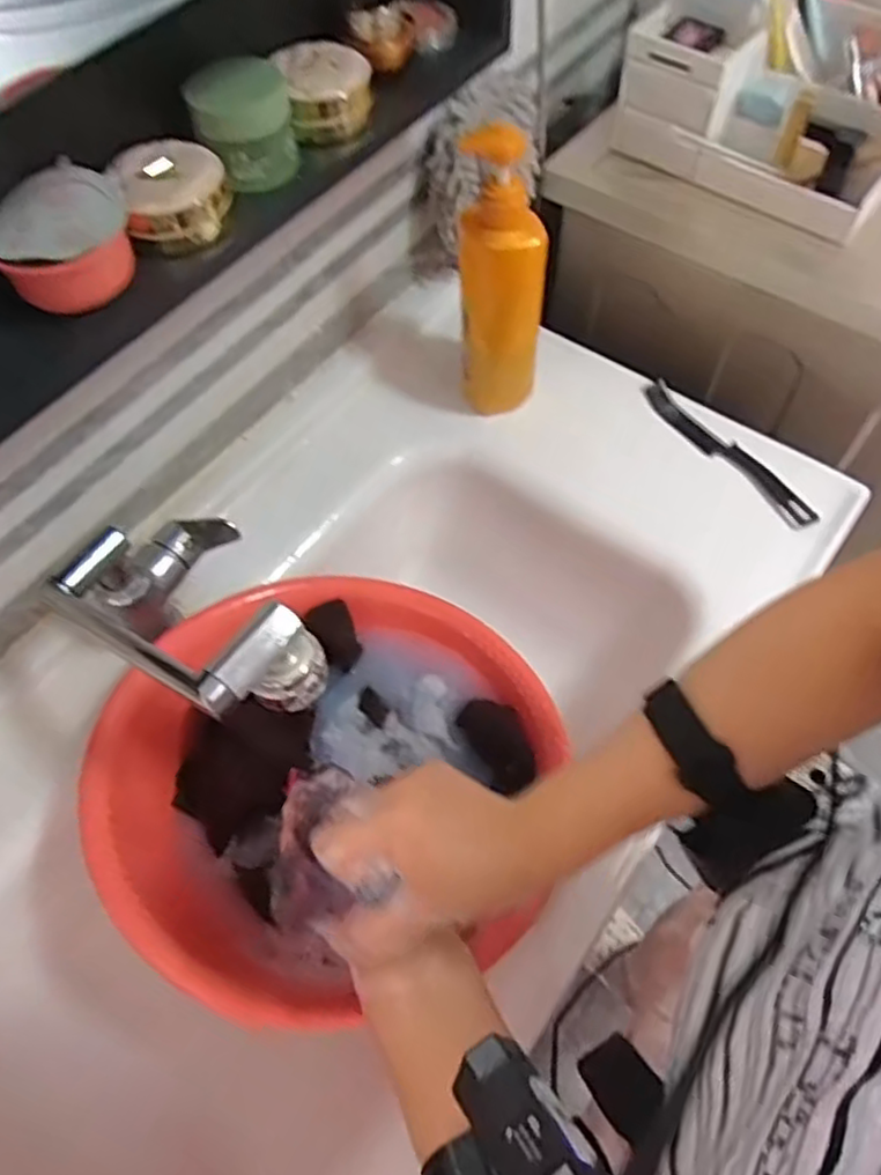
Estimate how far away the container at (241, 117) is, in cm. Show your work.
Opposite edges: (225, 60), (266, 192)
Real span: about 8.7 cm
Apparent span = sqrt((266 - 225)^2 + (192 - 60)^2) = 138 px
Focal length: about 770 px
Distance = focal length * real span / apparent span = 770 * 8.7 / 138 = 48.5 cm
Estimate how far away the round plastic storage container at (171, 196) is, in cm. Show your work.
Opposite edges: (123, 194), (233, 194)
Real span: about 6.8 cm
Apparent span = 233 - 123 = 110 px
Distance = focal length * real span / apparent span = 770 * 6.8 / 110 = 47.6 cm
